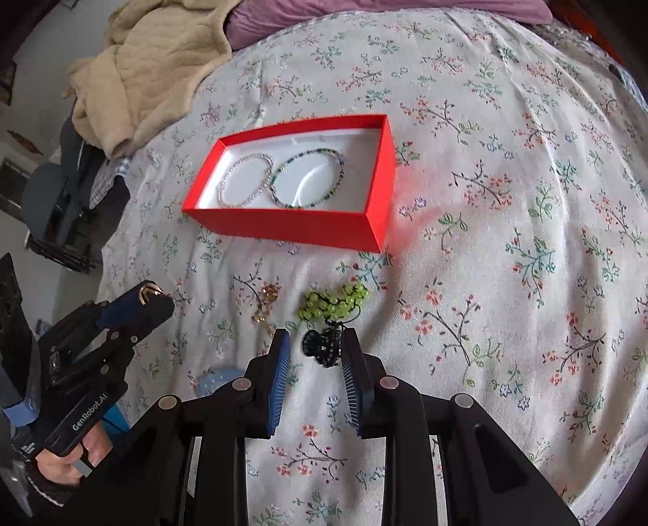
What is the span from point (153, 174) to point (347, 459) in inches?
24.45

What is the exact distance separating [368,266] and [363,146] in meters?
0.094

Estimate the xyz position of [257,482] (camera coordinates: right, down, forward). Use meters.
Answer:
(-0.051, 0.182, 0.155)

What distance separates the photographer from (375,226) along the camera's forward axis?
15.5cm

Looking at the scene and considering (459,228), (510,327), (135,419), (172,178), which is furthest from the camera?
(172,178)

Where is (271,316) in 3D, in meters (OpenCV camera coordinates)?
(-0.038, 0.036, 0.205)

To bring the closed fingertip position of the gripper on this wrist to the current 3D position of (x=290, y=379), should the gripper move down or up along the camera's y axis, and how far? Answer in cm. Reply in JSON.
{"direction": "down", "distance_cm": 4.6}

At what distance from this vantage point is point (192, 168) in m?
0.325

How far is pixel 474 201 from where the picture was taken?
16.1 cm

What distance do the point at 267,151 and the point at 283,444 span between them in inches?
10.27

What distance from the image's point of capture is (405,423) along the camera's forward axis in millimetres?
55

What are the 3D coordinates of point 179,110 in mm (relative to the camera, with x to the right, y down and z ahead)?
(-289, -344, 382)

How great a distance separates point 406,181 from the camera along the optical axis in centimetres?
19.3

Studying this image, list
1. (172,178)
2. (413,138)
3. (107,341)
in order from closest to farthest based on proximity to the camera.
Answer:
(107,341), (413,138), (172,178)

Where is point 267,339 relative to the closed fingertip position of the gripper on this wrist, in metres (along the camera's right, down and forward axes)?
(-0.043, 0.018, 0.072)

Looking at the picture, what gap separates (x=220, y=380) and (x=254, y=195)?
0.172 metres

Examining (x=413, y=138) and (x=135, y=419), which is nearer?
(x=413, y=138)

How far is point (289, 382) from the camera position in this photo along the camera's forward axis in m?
0.181

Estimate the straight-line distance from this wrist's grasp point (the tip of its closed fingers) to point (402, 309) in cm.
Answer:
6.6

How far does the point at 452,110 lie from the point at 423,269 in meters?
0.178

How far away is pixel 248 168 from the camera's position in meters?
0.223

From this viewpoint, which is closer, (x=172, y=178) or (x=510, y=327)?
(x=510, y=327)

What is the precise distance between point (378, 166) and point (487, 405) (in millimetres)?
171

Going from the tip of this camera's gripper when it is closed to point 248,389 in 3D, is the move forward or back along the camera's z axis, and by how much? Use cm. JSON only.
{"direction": "back", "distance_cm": 5.7}

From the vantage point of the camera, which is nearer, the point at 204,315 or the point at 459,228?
the point at 459,228

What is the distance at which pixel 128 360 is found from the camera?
11.5 cm

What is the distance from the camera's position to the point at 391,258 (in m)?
0.178
